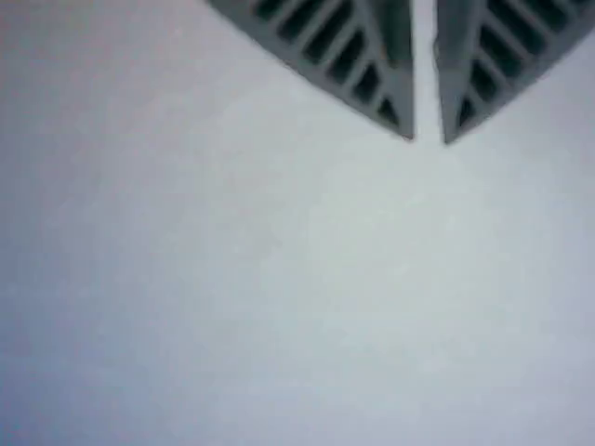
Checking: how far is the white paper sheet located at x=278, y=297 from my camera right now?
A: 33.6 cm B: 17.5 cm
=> B
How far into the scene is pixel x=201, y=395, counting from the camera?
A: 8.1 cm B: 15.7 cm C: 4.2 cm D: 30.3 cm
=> B
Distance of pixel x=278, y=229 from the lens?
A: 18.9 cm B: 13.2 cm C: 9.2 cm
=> A
